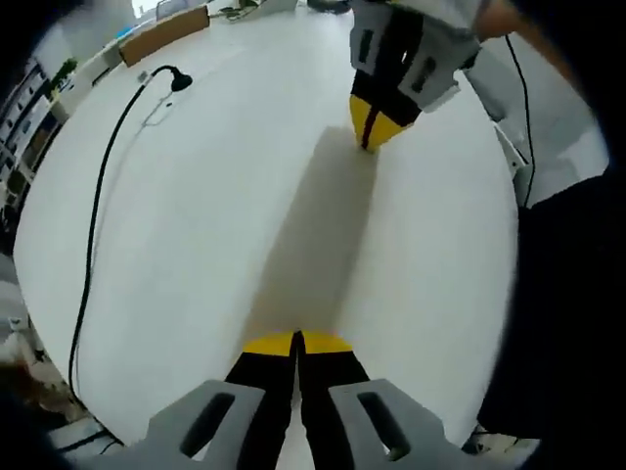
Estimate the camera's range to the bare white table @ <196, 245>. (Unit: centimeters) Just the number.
15.8
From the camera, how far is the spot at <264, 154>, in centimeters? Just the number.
18.4
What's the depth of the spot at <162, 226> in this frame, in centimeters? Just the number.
16.0
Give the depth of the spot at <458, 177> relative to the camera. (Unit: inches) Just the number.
7.8
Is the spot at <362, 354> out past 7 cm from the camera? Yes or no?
Yes.
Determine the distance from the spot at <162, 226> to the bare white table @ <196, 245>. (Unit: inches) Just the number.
1.7
